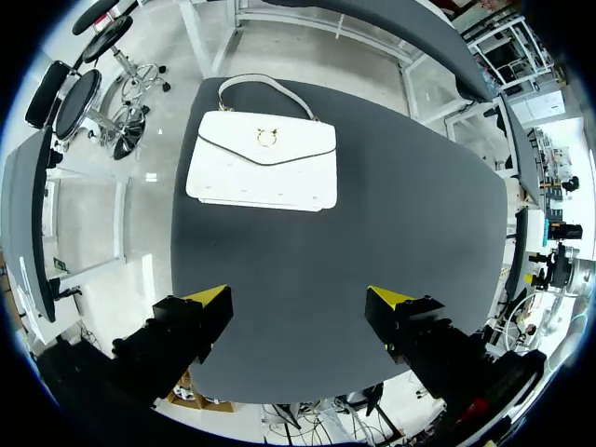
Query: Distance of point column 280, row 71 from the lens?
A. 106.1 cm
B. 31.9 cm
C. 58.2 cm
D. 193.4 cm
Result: A
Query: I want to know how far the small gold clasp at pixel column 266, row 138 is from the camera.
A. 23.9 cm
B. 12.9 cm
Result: A
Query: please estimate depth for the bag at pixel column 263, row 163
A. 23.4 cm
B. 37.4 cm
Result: A
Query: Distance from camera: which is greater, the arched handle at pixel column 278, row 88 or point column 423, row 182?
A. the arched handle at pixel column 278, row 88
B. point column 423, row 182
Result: B
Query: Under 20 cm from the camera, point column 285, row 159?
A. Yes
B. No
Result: B
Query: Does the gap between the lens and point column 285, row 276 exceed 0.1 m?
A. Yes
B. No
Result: A
